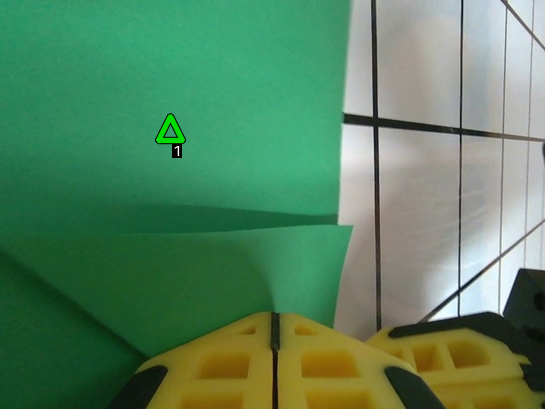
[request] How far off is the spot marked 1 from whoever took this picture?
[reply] approximately 2.9 inches
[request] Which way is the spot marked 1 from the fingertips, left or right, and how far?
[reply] left: 0.9 inches
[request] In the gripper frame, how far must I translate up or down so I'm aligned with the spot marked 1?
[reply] up: 2.2 inches
